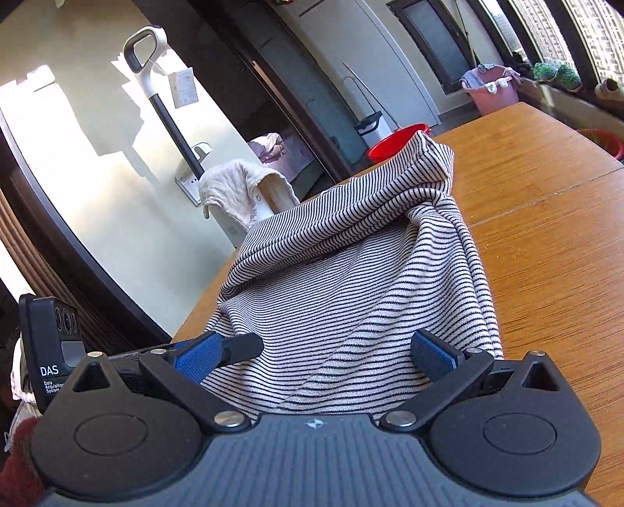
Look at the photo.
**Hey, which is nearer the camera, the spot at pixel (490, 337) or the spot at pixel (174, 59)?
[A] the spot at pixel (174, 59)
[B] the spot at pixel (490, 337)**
B

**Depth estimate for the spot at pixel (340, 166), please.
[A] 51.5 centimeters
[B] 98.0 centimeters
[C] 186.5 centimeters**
C

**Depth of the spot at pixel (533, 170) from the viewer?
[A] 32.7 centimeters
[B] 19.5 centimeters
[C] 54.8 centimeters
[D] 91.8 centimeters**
B

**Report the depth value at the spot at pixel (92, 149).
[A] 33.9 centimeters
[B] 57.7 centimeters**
B

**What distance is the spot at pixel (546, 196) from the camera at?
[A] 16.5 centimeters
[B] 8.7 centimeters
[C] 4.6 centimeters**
A

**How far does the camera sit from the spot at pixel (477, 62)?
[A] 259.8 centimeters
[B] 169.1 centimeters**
B

